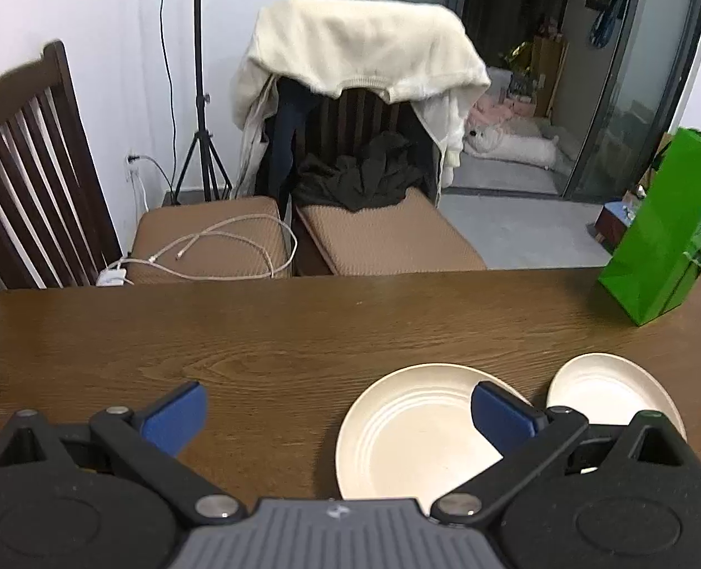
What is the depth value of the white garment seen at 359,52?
96.2cm
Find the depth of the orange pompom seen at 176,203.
not in view
